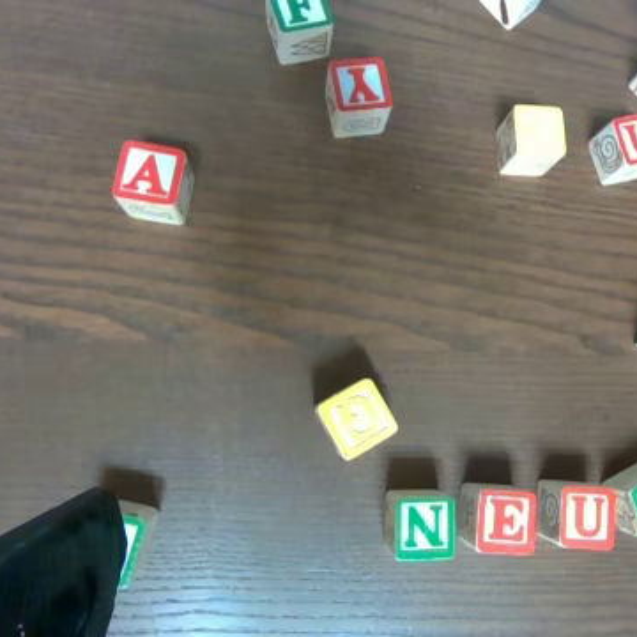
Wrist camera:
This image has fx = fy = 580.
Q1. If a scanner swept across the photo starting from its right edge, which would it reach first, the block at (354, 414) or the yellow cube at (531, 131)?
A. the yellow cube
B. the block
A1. A

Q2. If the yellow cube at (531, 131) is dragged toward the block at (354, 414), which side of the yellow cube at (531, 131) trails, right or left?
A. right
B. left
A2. A

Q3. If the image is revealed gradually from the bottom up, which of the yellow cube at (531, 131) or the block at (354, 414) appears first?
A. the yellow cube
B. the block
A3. B

